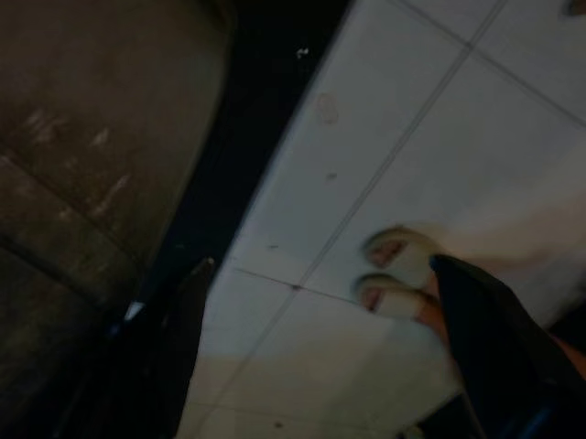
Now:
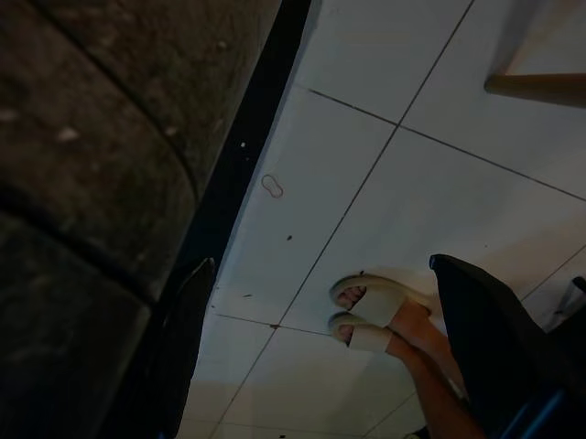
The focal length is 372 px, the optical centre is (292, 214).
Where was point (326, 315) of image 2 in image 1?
[355, 275]
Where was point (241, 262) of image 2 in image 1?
[275, 200]
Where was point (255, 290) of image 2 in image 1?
[284, 237]
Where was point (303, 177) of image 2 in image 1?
[361, 99]
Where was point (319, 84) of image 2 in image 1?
out of view
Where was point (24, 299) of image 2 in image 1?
on the gripper
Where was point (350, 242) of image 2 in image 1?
[394, 185]
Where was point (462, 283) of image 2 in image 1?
on the gripper
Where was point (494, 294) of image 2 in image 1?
on the gripper
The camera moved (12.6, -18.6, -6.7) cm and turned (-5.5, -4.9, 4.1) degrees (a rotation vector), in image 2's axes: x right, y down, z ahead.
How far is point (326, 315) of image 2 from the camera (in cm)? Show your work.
Match in image 1: (355, 275)
Lens distortion: small
Corrected for the turn = (355, 275) rotated by (5.5, 4.9, -4.1) degrees = (390, 234)
Disparity in y = 234 - 315 = -81 px
Pixels from centre = 234 - 214 = 20 px
Depth = (focal length * move down - pixels from centre * move ahead) / disparity = (372 * (-18.6) - 20 * (-6.7)) / (-81) = (-6919.2 - (-134)) / (-81) = -6785.2 / (-81) = 83.8 cm
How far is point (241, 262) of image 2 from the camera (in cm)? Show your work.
Match in image 1: (275, 200)
Lens distortion: small
Corrected for the turn = (275, 200) rotated by (5.5, 4.9, -4.1) degrees = (305, 164)
Disparity in y = 164 - 262 = -98 px
Pixels from centre = 164 - 214 = -50 px
Depth = (focal length * move down - pixels from centre * move ahead) / disparity = (372 * (-18.6) - (-50) * (-6.7)) / (-98) = (-6919.2 - 335) / (-98) = -7254.2 / (-98) = 74.0 cm
